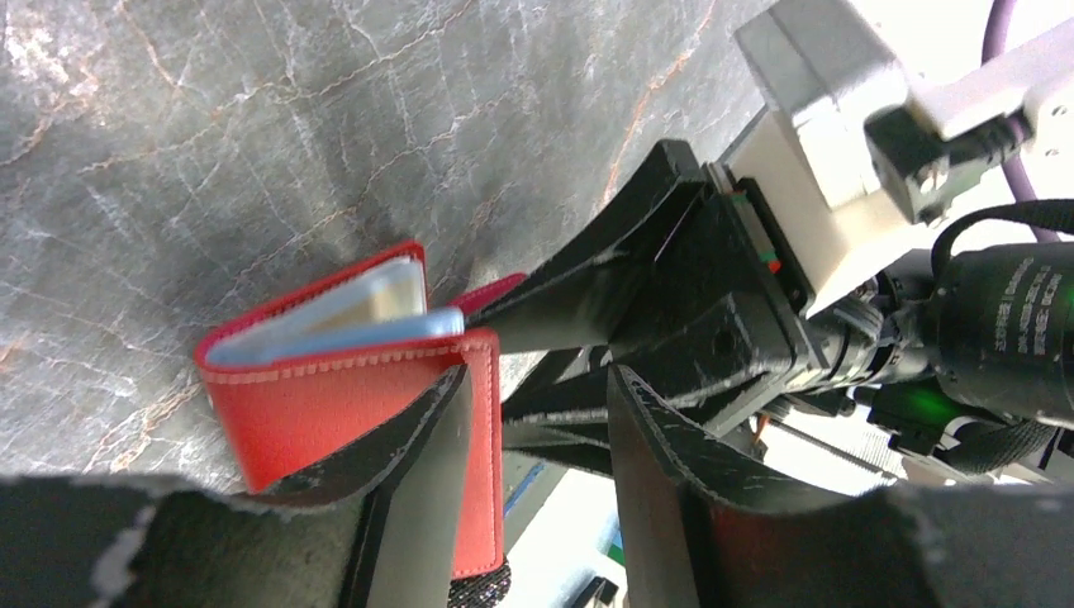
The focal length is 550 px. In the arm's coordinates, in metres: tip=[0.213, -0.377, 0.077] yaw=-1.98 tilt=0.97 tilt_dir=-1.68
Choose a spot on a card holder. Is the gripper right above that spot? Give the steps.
Card holder: pixel (296, 405)
Going straight down, the gripper lands at: (384, 297)
Error right in the picture ≈ -0.044 m
Error up in the picture ≈ -0.005 m
Picture right, in the arm's axes = (cos(yaw), sin(yaw)) = (cos(-1.98), sin(-1.98)) = (-0.398, -0.917)
Picture up, in the arm's axes = (-sin(yaw), cos(yaw)) = (0.917, -0.398)
Move = error right × picture right + error up × picture up = -0.044 × (-0.398, -0.917) + (-0.005) × (0.917, -0.398) = (0.013, 0.042) m
Goal = tip + move = (0.213, -0.377) + (0.013, 0.042) = (0.226, -0.335) m
Distance to move = √(0.013² + 0.042²) = 0.044 m
Lined up (within 0.02 m)? 0.044 ≥ 0.02, so no
